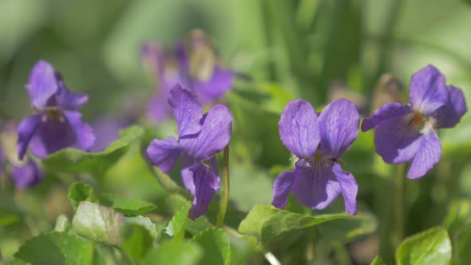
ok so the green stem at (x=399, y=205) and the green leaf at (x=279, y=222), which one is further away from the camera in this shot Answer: It's the green stem.
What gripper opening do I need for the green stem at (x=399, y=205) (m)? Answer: The green stem at (x=399, y=205): about 0.002 m.
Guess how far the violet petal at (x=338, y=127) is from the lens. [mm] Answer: That's 143 mm.
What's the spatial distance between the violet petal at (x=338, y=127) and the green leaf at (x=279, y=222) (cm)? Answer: My estimate is 1.9 cm.
